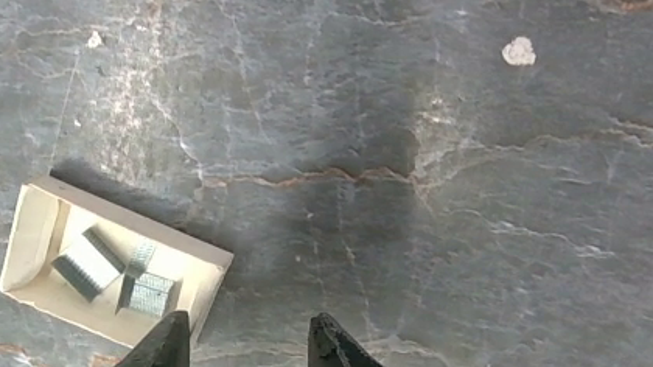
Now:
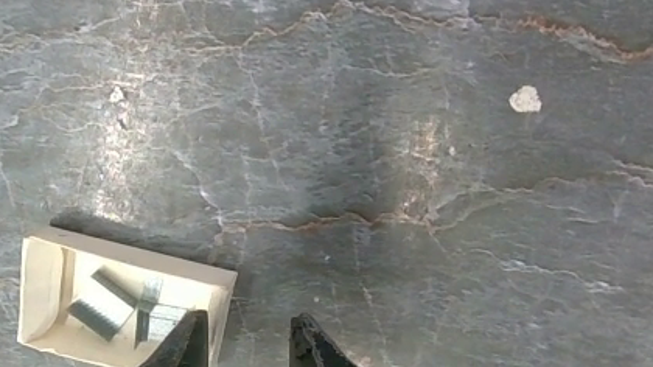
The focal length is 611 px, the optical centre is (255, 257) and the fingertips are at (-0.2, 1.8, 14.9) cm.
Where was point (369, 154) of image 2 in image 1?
[355, 107]
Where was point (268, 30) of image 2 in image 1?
out of view
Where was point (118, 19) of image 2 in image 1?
out of view
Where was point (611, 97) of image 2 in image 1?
[609, 50]
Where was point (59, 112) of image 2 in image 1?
[36, 58]
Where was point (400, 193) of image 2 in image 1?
[386, 149]
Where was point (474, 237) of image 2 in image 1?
[462, 196]
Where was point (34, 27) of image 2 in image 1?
out of view
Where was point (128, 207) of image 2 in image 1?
[106, 158]
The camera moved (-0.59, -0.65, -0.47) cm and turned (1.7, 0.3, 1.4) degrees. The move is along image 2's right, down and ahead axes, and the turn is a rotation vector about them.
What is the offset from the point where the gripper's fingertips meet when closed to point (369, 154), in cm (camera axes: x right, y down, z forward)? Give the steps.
Same point in image 1: (355, 107)
Lens distortion: small
Without the rotation = (355, 107) rotated by (-1.7, -0.3, -1.4) degrees = (348, 124)
Disparity in y = 124 − 154 = -30 px
Pixels from centre = 124 − 257 = -133 px
Depth = (focal length × move down − pixels from centre × move ahead) / disparity = (611 × (-0.65) − (-133) × (-0.47)) / (-30) = (-397.15 − 62.51) / (-30) = -459.66 / (-30) = 15.3 cm
Right of the camera = (x − centre x) × depth / focal length = (369 − 255) × 15.3 / 611 = 2.9 cm
Down from the camera = (y − centre y) × depth / focal length = (154 − 257) × 15.3 / 611 = -2.6 cm
Offset = (right, down, depth) − fingertips = (2.9, -2.6, 15.3) − (-0.2, 1.8, 14.9) = (3.1, -4.4, 0.4) cm
Would closing now pinch that exact spot? no
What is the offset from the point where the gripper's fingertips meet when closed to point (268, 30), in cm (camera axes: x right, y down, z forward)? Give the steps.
Same point in image 1: out of view, so can't triangulate
Depth by eye ≈ 14.3 cm
Right of the camera = (x − centre x) × depth / focal length = (268 − 255) × 14.3 / 611 = 0.3 cm
Down from the camera = (y − centre y) × depth / focal length = (30 − 257) × 14.3 / 611 = -5.3 cm
Offset = (right, down, depth) − fingertips = (0.3, -5.3, 14.3) − (-0.2, 1.8, 14.9) = (0.5, -7.1, -0.6) cm
Would closing now pinch that exact spot? no
